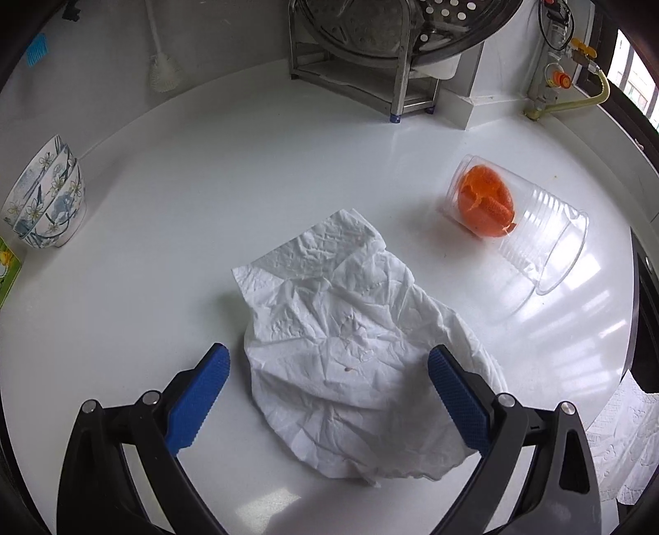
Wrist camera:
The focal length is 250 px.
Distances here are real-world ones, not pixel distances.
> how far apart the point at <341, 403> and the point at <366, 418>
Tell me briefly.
Somewhere around 1.4 cm.
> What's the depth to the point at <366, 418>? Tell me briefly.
Roughly 10.3 cm from the viewpoint.
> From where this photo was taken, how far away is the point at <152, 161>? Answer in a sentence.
I'd estimate 21.9 cm.
